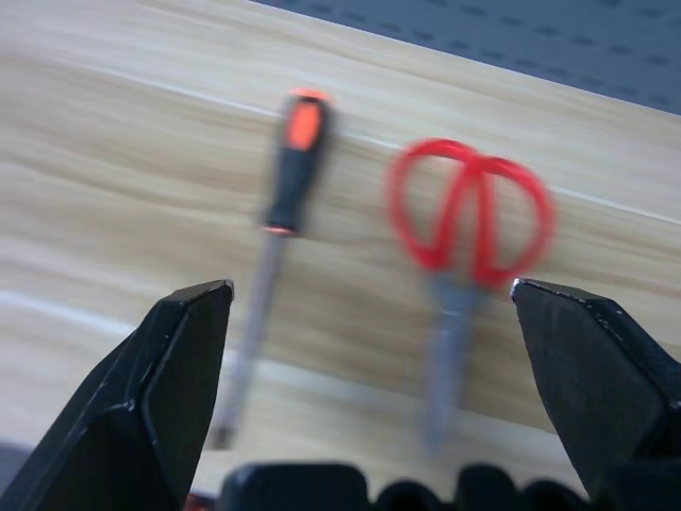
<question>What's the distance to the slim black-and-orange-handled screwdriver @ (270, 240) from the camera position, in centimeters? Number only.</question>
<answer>20.5</answer>
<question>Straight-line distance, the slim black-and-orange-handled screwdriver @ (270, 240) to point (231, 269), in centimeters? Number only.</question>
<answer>2.4</answer>
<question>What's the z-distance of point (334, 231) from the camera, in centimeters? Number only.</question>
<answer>21.0</answer>
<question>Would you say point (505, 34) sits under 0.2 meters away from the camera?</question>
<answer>Nope.</answer>
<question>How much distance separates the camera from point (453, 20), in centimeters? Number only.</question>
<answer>27.8</answer>
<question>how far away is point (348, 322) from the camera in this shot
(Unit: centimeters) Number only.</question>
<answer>19.1</answer>
